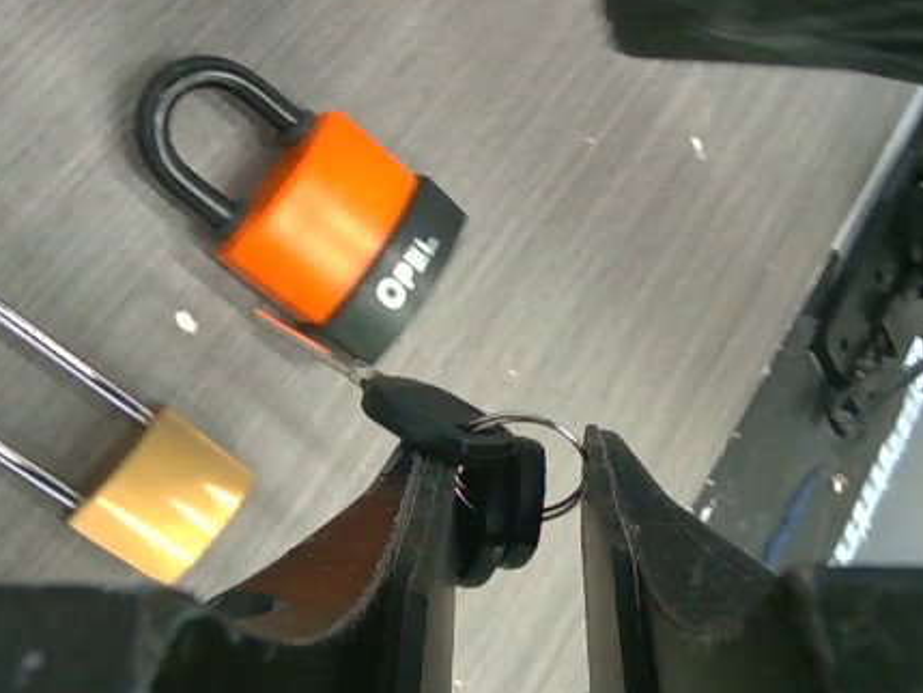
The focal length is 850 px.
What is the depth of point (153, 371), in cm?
18.0
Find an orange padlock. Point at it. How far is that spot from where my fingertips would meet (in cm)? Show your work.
Where the fingertips would meet: pixel (520, 444), depth ≈ 14.9 cm
Orange padlock: pixel (345, 237), depth ≈ 18.4 cm
Ahead = object depth - fingertip depth = 18.4 - 14.9 = 3.5 cm
Right of the fingertips ≈ -3.9 cm
Down from the fingertips ≈ -4.0 cm
Distance = sqrt(ahead^2 + right^2 + down^2) = sqrt(3.5^2 + (-3.9)^2 + (-4.0)^2) = 6.6 cm
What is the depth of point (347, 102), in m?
0.204
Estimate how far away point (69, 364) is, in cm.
16.5
